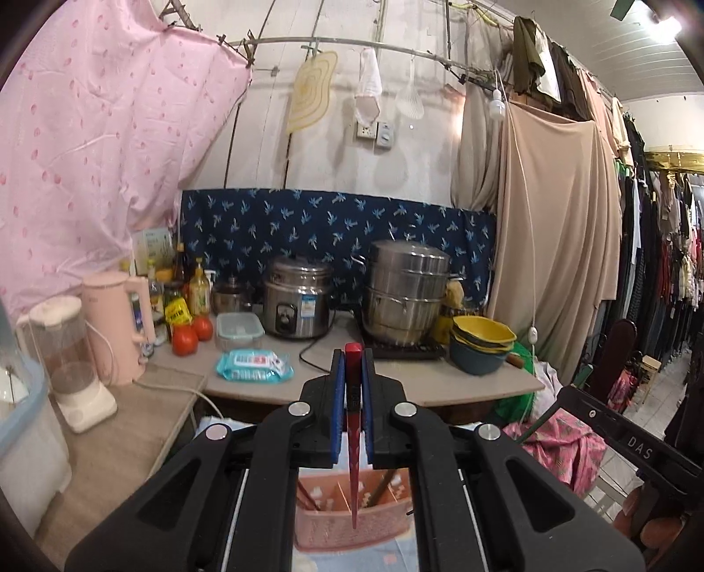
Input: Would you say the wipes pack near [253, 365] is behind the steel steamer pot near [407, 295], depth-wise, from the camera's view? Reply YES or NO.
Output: NO
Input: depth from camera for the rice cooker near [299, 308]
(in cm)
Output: The camera is 86.1cm from the rice cooker near [299, 308].
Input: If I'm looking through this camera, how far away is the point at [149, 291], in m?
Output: Its depth is about 0.722m.
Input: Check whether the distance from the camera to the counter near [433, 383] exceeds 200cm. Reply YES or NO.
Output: NO
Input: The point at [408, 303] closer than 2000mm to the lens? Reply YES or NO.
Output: YES
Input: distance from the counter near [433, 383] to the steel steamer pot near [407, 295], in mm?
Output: Looks like 281mm.
